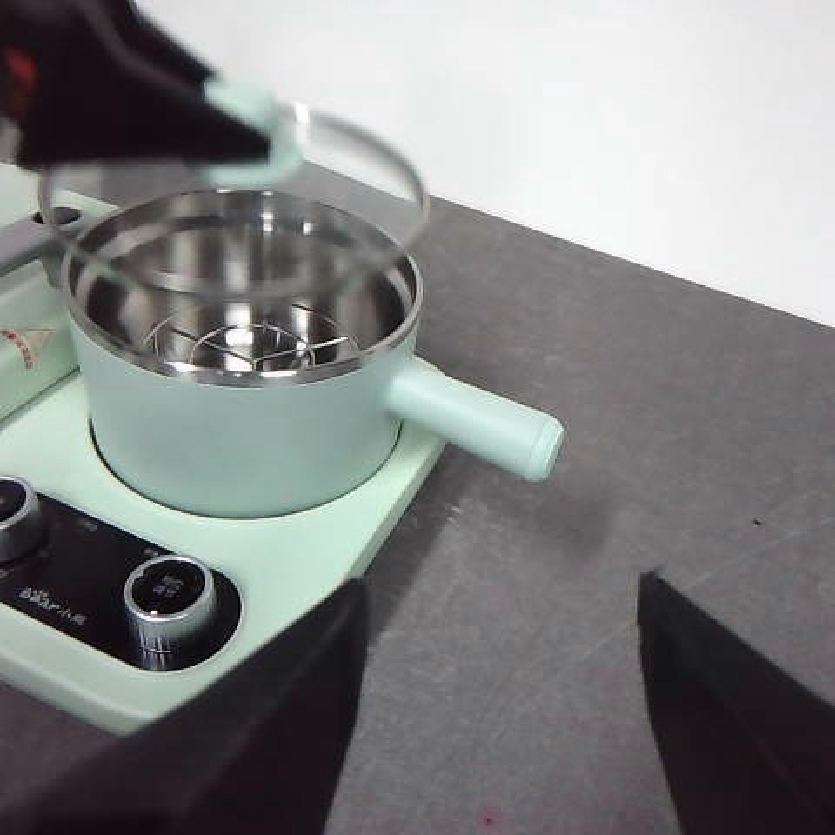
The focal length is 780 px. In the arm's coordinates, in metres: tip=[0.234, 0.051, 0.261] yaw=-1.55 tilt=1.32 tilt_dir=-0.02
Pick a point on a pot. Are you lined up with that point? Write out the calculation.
Pot: pixel (246, 400)
Where the gripper would land, going straight down: below the picture
Gap right in the picture ~ -0.090 m
Gap up in the picture ~ 0.179 m
Picture right, in the arm's axes = (cos(yaw), sin(yaw)) = (cos(-1.55), sin(-1.55)) = (0.021, -1.000)
Picture up, in the arm's axes = (-sin(yaw), cos(yaw)) = (1.000, 0.021)
Move = gap right * picture right + gap up * picture up = -0.090 * (0.021, -1.000) + 0.179 * (1.000, 0.021) = (0.177, 0.094) m
New position = tip + move = (0.234, 0.051) + (0.177, 0.094) = (0.411, 0.145) m
Distance to move = sqrt(0.177**2 + 0.094**2) = 0.200 m
Lined up (within 0.02 m)? 0.200 >= 0.02, so no
